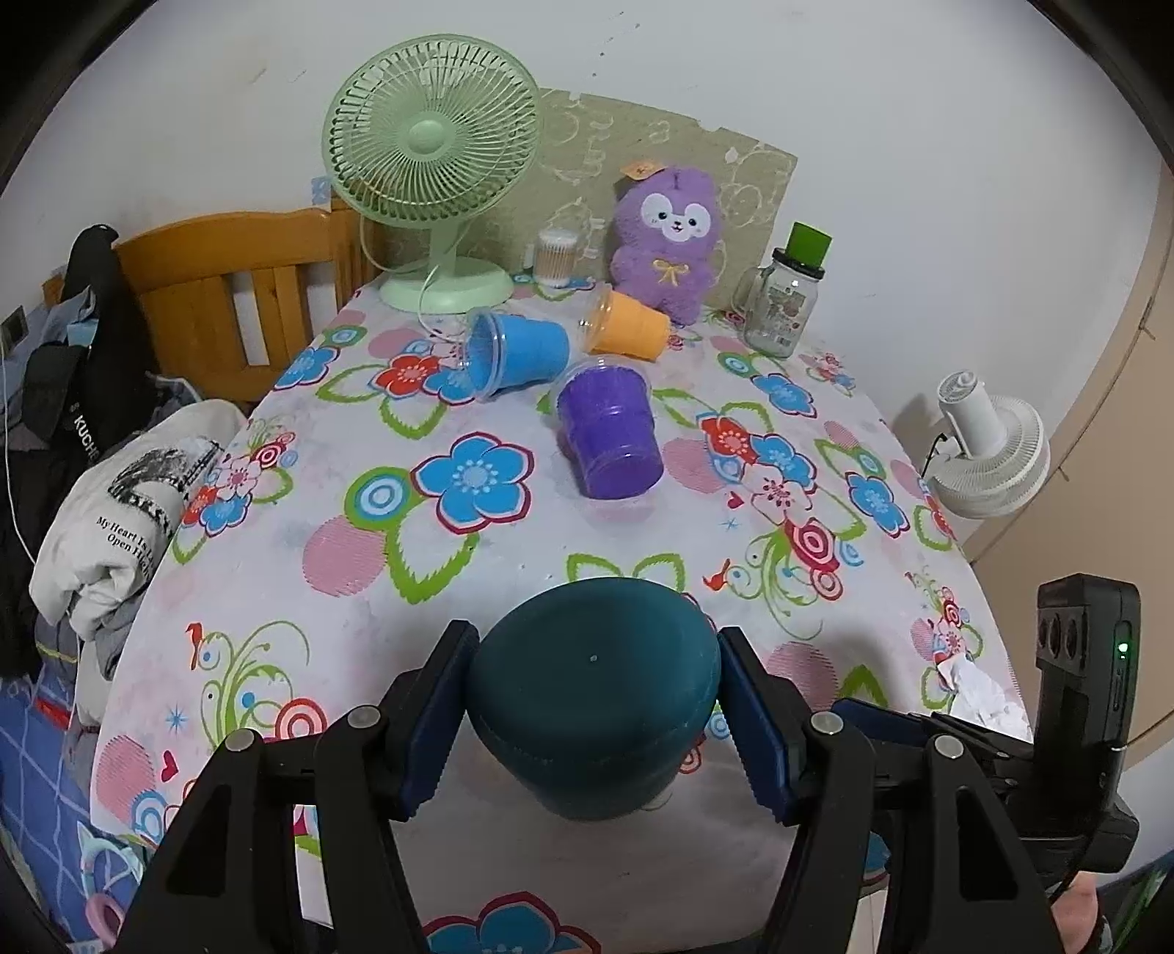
Question: Measure the width of the purple cup at (601, 398) from the image. (in m)
Answer: 0.061 metres

Question: Which is nearest the camera out of the green lid at (808, 243) and the green fan?
Answer: the green fan

Question: If you measured the purple cup at (601, 398) with a tape, what would you get along its longest side in m?
Answer: 0.100 metres

Question: From where this photo was taken, how far away is the teal cup at (593, 687) in m?
Answer: 0.092 metres

Question: I want the one farther from the camera, the purple cup at (601, 398) or the orange cup at (617, 326).
Answer: the orange cup

Question: Depth reading at the blue cup at (507, 349) in m?
Answer: 0.333 metres

